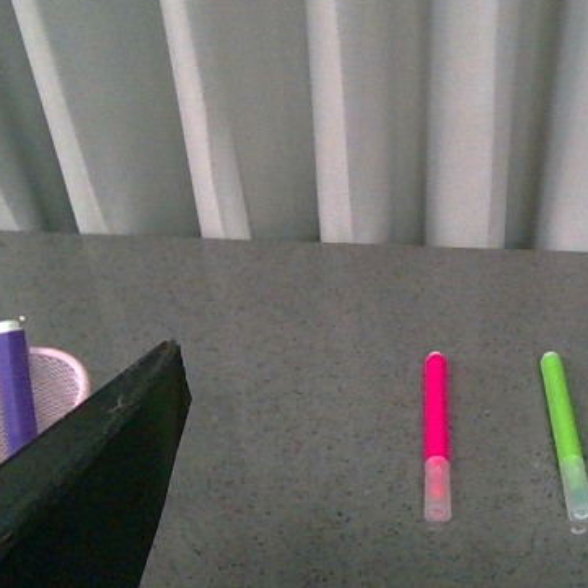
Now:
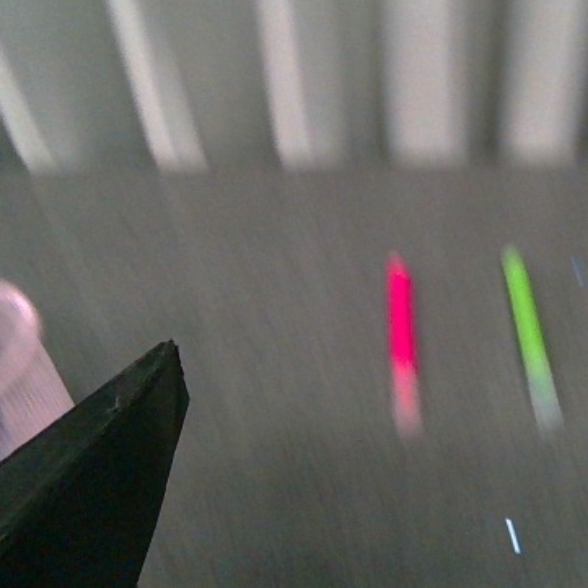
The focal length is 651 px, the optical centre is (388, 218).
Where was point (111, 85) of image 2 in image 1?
[168, 161]
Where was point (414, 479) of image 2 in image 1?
[442, 573]
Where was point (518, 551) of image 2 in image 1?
out of view
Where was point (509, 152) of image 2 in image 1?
[546, 244]
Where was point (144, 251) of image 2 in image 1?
[186, 322]
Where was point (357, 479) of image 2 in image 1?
[384, 568]
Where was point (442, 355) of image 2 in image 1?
[474, 445]
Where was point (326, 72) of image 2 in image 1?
[372, 159]
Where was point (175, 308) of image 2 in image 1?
[212, 380]
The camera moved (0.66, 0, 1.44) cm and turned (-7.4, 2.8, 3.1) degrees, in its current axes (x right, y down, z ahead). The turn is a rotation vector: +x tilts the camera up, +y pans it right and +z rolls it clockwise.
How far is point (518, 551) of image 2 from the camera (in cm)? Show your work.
Same point in image 1: out of view, so can't triangulate
Depth by eye ≈ 32.9 cm
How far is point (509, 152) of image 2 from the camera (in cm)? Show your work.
Same point in image 1: (546, 244)
Lens distortion: small
With the camera's turn undone = (546, 244) rotated by (7.4, -2.8, -3.1) degrees = (512, 152)
Shift in x = 512 - 509 = 3 px, too small to triangulate
Depth by eye ≈ 65.2 cm
